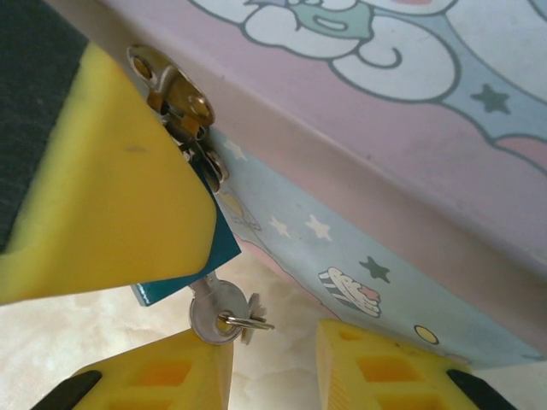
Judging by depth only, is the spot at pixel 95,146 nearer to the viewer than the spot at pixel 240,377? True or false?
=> true
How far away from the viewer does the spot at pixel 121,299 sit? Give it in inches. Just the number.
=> 6.0
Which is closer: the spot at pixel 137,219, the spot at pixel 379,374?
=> spot at pixel 137,219
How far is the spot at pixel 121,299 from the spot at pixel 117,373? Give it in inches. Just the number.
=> 3.8
